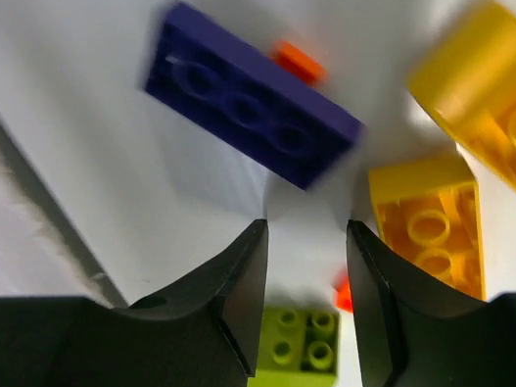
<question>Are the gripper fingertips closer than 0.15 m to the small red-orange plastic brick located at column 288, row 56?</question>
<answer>Yes.</answer>
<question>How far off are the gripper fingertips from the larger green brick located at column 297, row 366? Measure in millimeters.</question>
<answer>About 60 mm.</answer>
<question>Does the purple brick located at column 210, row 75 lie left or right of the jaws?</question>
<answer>Left.</answer>
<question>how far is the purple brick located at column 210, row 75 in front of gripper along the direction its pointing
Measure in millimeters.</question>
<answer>About 11 mm.</answer>
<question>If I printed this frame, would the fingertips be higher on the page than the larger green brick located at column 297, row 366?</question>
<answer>Yes.</answer>
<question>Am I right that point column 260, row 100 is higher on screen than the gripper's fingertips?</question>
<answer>Yes.</answer>
